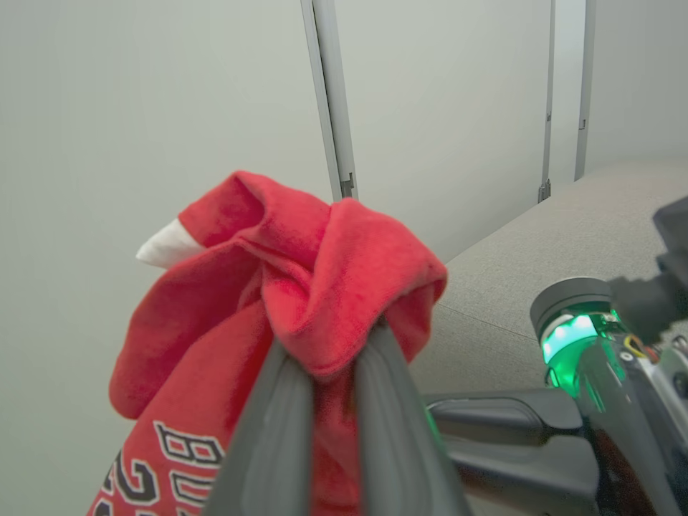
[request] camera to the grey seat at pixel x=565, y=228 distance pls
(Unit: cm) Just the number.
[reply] 64.1
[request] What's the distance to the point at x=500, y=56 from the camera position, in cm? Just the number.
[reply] 105.9
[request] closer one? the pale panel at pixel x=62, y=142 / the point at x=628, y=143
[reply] pale panel at pixel x=62, y=142
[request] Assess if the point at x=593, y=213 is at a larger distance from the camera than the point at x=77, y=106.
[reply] Yep.
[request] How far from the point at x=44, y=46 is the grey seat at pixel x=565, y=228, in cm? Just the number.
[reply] 82.2
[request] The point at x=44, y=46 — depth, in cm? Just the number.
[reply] 38.3
